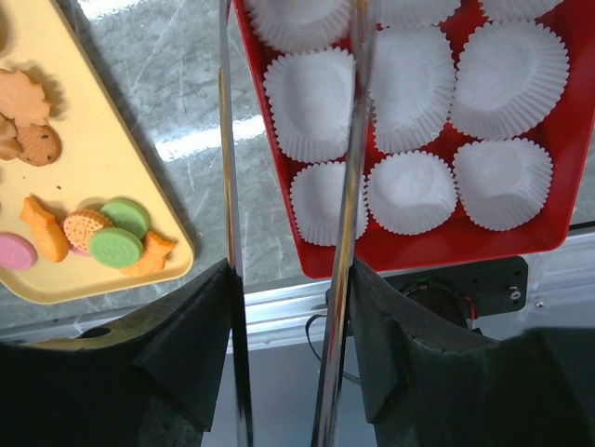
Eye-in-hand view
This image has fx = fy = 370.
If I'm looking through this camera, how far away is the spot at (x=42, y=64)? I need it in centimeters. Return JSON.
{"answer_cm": 27}
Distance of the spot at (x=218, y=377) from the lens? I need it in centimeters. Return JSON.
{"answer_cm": 12}
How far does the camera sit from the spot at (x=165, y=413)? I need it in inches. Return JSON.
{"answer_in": 3}
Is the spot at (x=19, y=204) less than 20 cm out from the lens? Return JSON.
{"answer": false}
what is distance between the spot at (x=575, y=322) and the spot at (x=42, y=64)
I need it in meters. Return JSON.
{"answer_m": 0.56}
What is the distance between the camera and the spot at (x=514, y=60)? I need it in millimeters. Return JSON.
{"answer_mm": 256}
